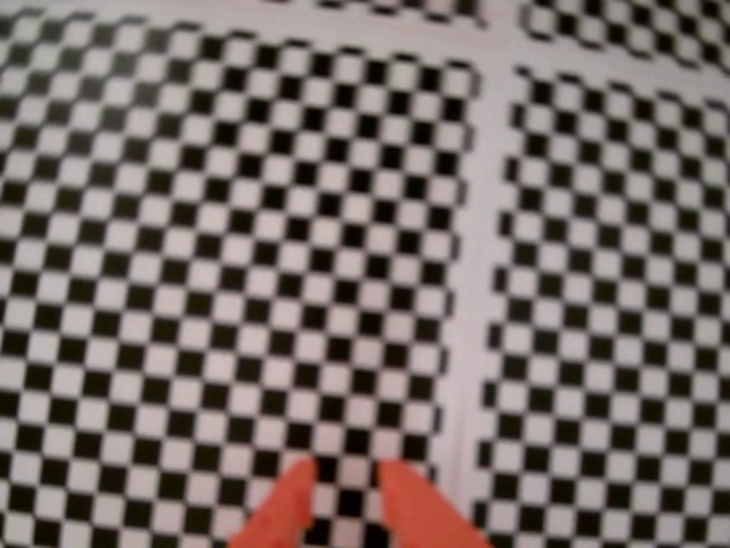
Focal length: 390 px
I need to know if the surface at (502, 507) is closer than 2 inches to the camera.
no
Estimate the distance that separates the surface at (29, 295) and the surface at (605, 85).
5.5 inches
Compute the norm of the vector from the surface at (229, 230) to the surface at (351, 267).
1.1 inches
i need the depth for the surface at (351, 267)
3.5 inches
